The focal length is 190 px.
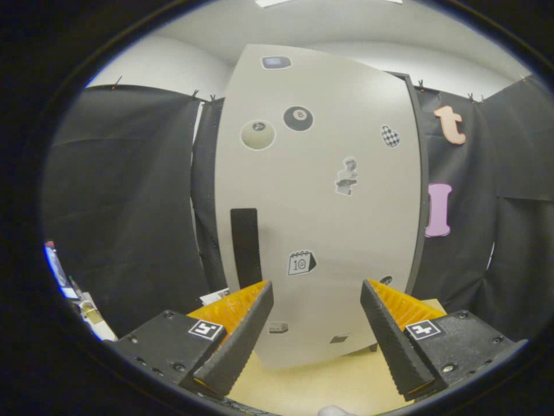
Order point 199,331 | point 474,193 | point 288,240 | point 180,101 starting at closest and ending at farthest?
point 199,331 → point 288,240 → point 474,193 → point 180,101

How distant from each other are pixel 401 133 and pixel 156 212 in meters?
1.040

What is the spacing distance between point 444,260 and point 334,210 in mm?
940

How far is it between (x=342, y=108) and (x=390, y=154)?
115mm

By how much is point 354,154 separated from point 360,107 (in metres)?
0.096

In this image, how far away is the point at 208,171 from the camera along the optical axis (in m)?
1.002

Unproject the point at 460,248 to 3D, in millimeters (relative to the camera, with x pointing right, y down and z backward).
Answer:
(939, 240, -615)

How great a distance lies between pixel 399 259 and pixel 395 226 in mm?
80

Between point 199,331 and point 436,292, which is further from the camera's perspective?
point 436,292

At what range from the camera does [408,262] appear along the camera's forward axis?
11.34 inches

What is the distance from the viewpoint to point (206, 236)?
1.023m

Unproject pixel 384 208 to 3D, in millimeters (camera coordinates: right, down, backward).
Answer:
(164, 0, -259)

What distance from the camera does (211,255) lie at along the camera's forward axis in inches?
40.39

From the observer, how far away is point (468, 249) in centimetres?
58.9

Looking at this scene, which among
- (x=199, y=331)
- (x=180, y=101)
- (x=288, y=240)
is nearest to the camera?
(x=199, y=331)

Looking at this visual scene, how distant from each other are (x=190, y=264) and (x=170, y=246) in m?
0.164

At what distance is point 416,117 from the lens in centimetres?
25.7

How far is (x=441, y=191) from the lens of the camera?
0.649 meters

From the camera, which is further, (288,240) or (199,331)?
(288,240)

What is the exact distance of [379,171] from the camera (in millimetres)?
250

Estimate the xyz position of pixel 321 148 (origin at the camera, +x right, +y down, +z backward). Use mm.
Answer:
(54, -89, -227)

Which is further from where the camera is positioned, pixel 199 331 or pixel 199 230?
pixel 199 230

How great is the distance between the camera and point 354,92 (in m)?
0.228
